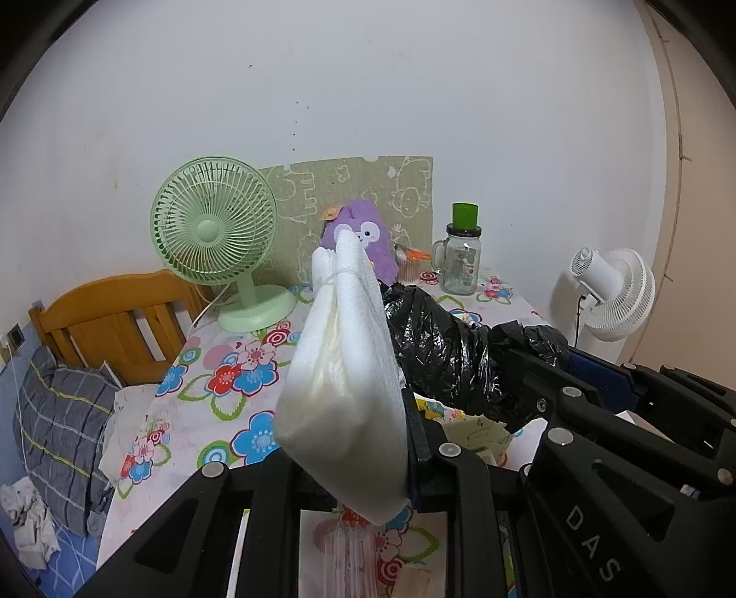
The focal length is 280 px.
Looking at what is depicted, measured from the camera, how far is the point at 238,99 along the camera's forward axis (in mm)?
413

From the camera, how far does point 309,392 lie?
0.054 meters

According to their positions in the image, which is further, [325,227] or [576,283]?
[576,283]

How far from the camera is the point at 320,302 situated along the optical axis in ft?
0.231

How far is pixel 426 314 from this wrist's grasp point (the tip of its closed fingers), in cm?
4.7

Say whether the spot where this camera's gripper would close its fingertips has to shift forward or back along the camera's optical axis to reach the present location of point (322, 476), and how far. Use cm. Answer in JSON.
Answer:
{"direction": "back", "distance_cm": 7.5}

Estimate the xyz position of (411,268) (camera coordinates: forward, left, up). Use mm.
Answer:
(593, -86, 112)

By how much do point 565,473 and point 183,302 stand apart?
797 mm

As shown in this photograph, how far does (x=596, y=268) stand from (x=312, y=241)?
2.366 ft

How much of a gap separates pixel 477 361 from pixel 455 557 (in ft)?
0.304

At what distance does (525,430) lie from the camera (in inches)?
11.16

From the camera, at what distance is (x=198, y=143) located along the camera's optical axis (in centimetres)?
44.6

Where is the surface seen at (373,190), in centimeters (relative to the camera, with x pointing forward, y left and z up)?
(57.5, -0.5, 28.7)

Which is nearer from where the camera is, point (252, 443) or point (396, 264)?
point (252, 443)

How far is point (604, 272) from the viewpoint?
55.2cm

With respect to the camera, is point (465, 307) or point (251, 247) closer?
point (251, 247)

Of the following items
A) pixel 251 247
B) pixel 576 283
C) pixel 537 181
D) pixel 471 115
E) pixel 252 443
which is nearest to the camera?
pixel 252 443

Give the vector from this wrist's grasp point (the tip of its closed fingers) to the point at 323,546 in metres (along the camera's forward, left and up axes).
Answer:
(0.064, 0.043, -0.169)

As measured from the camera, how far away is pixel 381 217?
1.998 ft

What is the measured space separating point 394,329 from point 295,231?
544 millimetres

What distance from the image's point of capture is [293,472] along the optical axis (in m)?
0.068

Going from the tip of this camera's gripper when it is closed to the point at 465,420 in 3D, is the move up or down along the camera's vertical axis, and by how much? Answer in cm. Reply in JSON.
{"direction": "down", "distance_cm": 4.1}

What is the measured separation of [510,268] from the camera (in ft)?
2.355

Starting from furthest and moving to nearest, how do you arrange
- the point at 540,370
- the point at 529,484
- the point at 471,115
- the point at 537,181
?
the point at 537,181 → the point at 471,115 → the point at 540,370 → the point at 529,484

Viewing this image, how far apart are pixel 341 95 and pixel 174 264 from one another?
46.5 centimetres

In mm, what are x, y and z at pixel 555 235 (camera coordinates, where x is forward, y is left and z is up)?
(678, -543, 254)

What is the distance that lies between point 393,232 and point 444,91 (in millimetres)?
370
